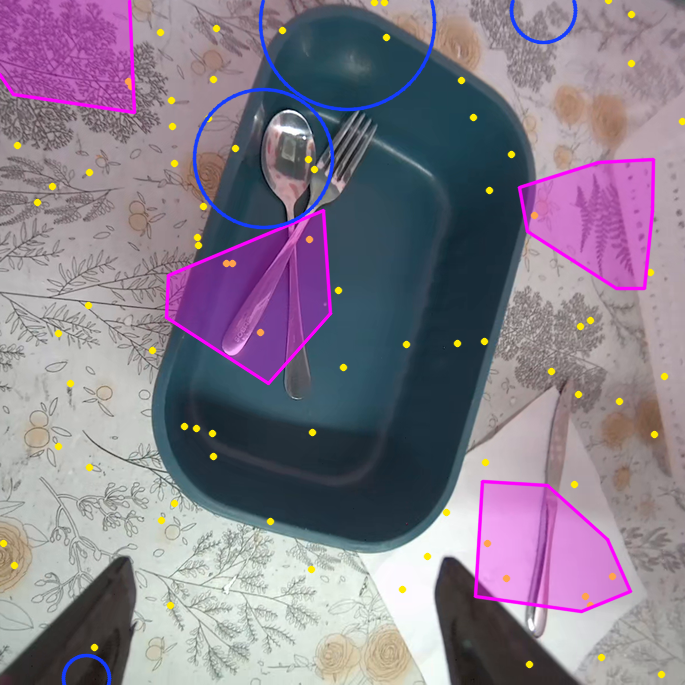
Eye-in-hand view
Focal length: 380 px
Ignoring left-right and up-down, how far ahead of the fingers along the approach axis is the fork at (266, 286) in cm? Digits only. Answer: 17.4
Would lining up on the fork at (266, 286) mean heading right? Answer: No.
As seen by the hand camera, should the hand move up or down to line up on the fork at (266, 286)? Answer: up
